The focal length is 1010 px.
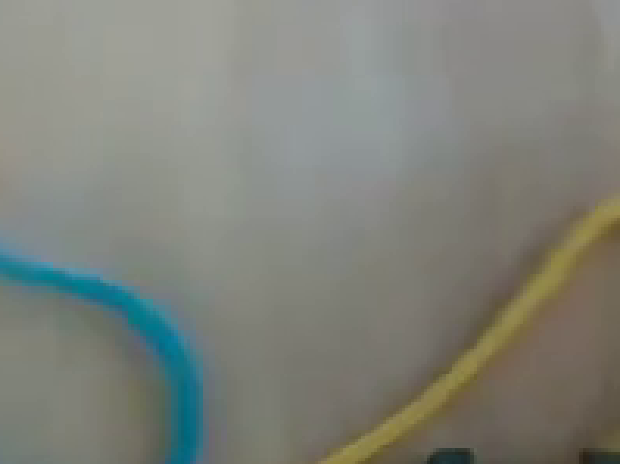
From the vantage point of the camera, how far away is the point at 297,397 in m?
0.09

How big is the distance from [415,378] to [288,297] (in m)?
0.01

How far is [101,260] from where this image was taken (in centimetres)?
9.4

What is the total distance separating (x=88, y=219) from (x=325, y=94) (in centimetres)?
2.4

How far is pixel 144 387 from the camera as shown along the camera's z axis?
0.09 m

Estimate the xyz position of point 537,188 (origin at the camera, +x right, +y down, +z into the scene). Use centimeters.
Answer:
(2.0, -0.4, 8.7)

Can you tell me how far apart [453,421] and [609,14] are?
0.125 feet

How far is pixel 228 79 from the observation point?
9.2 centimetres

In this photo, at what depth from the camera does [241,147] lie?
9.2cm

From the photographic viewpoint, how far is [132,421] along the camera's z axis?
3.73 inches

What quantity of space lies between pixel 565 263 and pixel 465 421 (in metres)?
0.02

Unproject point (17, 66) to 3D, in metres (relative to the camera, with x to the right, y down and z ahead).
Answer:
(-0.025, -0.014, 0.095)

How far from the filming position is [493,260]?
0.289 ft

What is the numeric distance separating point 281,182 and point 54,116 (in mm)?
21

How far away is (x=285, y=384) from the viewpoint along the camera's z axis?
0.09 meters

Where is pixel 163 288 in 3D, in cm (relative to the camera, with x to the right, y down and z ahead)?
(-1.3, 0.5, 9.3)

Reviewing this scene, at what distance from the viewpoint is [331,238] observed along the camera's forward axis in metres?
0.09

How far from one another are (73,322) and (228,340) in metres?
0.01
